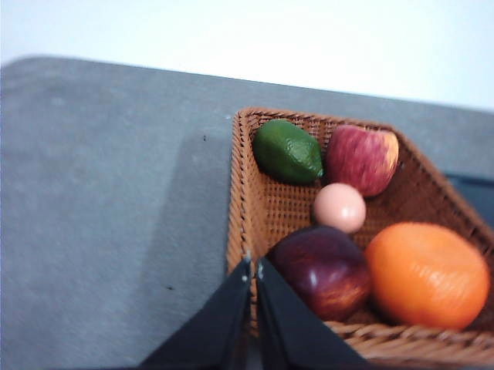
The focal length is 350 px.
The real-world width of the green fruit is close to 7.9 cm.
Of the egg and the basket, the camera is closer to the egg.
The 3D distance between the egg at (338, 203) and the apple at (363, 154) comes to 7.0 cm.
